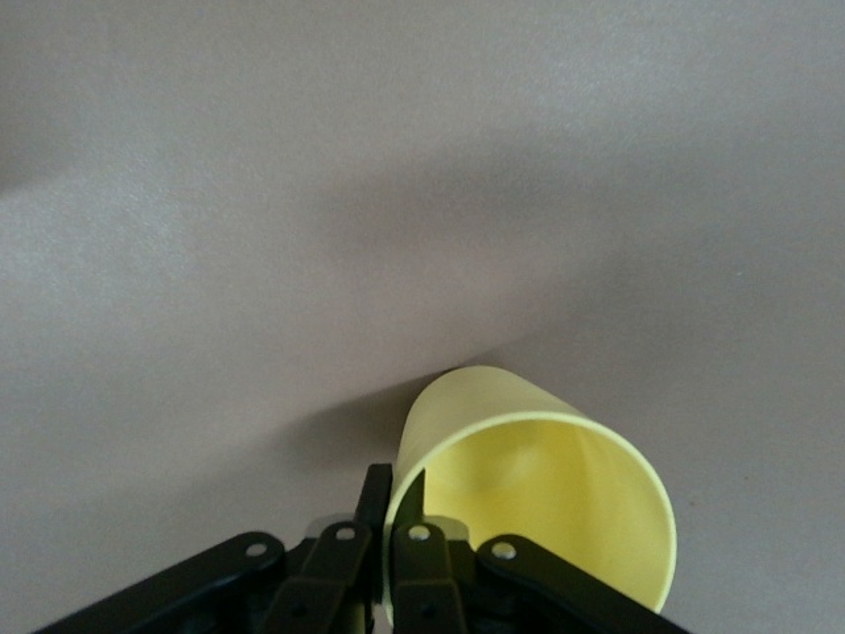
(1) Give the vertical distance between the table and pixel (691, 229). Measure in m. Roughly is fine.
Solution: 0.00 metres.
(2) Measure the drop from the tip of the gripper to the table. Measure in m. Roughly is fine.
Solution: 0.04 metres.
